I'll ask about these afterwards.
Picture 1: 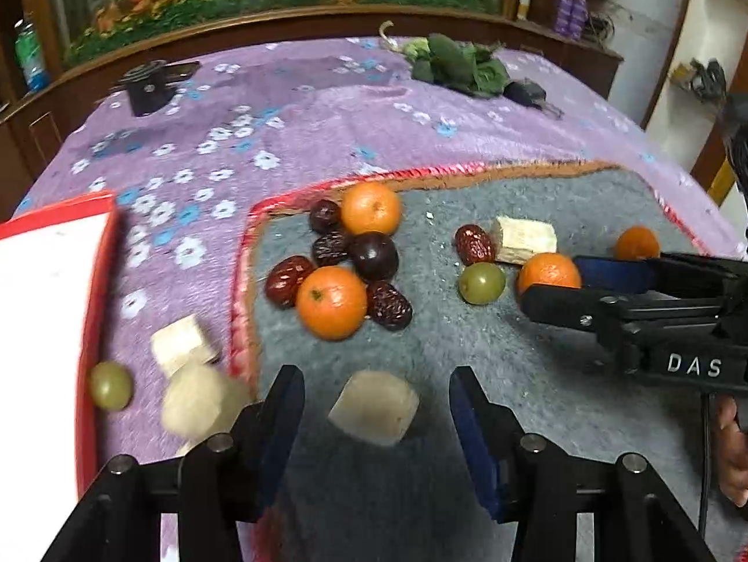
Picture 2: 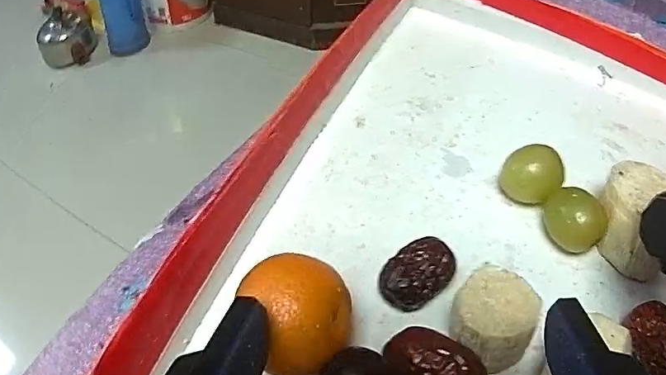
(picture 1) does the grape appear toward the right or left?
Left.
